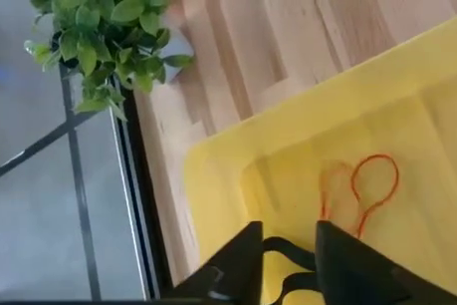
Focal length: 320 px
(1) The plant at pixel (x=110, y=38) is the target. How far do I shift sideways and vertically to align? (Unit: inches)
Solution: 5.3 inches to the left, 3.0 inches up
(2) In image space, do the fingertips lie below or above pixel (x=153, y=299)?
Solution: above
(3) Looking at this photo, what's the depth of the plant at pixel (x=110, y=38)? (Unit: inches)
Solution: 9.9 inches
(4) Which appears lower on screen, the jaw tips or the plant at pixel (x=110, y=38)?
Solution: the jaw tips
